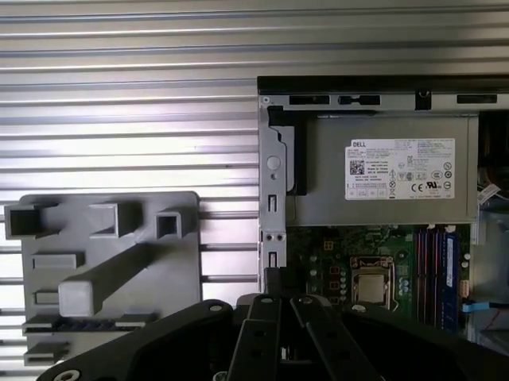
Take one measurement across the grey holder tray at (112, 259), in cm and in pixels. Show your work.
Physical size ≈ 21.5 cm
Opposite edges: (24, 280), (199, 276)
Size in pixels = √((199 − 24)² + (280 − 276)²) = 175 px
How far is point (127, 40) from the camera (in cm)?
36.8
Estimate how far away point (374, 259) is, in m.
0.37
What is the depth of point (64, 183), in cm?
38.1
